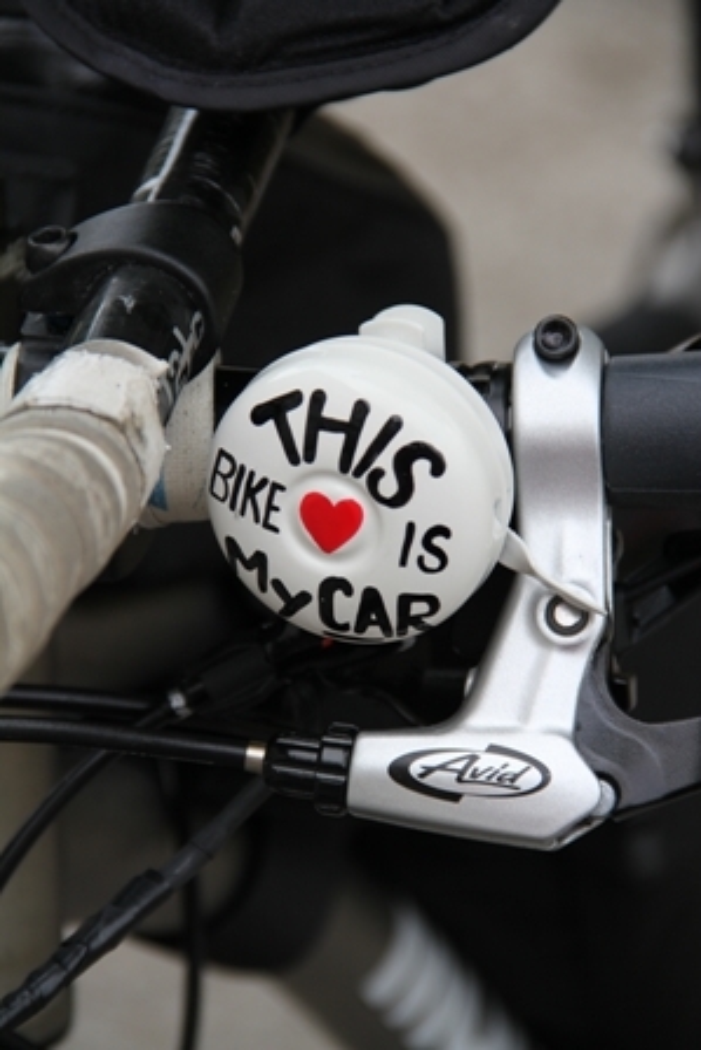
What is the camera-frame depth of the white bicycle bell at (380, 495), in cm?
71.5
